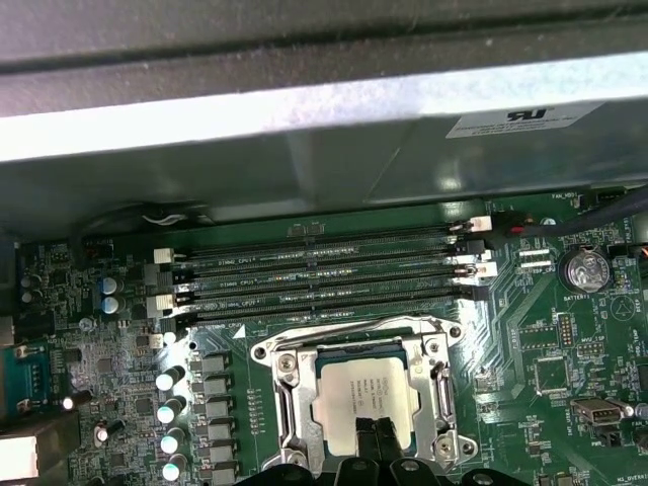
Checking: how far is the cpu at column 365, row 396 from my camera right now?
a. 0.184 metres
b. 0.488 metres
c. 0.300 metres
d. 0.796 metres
a
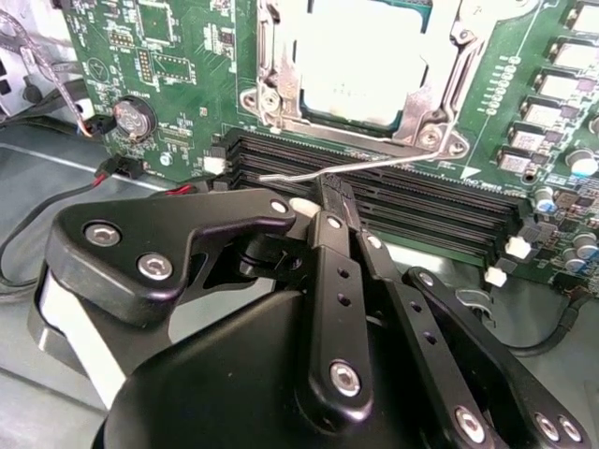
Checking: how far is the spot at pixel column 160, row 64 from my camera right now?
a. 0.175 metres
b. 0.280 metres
a
